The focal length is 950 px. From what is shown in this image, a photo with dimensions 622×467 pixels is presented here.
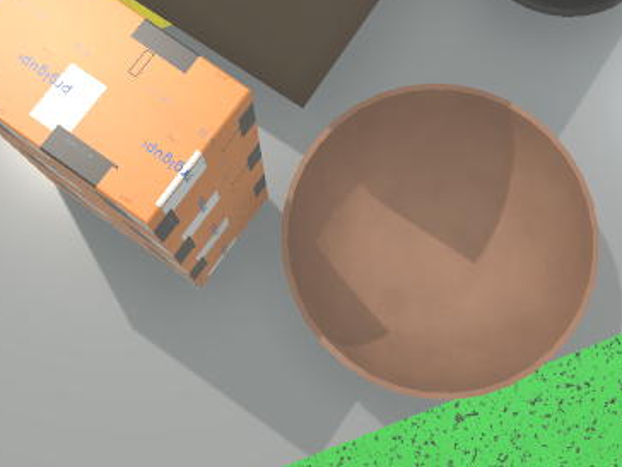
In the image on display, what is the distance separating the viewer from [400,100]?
0.47 m

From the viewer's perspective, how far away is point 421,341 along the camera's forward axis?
48.9 centimetres

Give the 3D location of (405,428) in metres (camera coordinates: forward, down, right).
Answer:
(1.162, 0.235, 0.115)

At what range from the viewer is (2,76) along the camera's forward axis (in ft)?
1.11

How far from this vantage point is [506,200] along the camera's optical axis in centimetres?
50.1

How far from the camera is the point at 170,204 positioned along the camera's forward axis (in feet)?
1.11

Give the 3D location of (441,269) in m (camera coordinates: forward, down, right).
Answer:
(0.502, 0.019, 0.069)

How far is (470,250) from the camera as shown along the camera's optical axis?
50.4 cm

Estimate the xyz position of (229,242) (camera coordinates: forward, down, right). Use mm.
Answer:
(494, 4, -42)

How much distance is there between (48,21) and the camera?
0.34 m

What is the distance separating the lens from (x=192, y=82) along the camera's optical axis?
13.33 inches

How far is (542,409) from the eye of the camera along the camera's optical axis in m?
1.17
